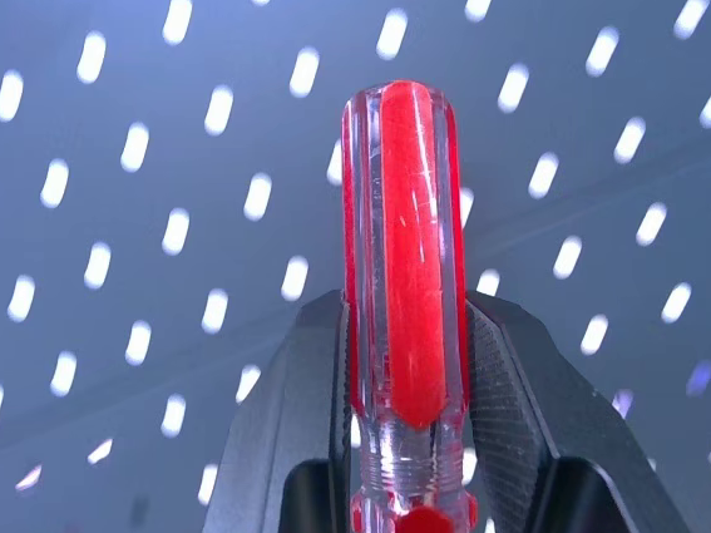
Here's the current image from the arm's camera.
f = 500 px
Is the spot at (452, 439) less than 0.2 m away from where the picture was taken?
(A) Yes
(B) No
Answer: A
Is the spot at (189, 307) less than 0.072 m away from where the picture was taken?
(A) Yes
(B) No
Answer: B
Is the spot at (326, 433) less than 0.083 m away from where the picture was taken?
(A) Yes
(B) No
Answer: A
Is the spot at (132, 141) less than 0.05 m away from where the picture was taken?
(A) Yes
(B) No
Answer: B
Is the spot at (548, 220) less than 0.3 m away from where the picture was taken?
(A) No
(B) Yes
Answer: B
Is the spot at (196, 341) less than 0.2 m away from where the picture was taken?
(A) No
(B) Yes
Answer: B
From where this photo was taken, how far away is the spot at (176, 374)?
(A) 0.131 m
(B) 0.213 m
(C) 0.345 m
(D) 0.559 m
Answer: A
